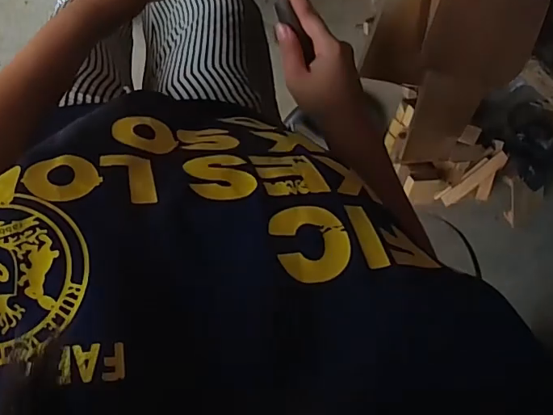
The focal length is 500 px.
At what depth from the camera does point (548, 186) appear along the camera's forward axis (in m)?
2.14

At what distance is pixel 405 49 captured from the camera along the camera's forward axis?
606 mm

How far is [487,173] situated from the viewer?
192.9 centimetres

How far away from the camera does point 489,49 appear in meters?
0.62

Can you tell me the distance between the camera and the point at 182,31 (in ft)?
2.34

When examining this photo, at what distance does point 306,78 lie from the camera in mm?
470

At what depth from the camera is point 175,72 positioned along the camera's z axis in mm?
641

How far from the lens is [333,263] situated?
0.741ft

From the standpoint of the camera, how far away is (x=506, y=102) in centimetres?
157.4
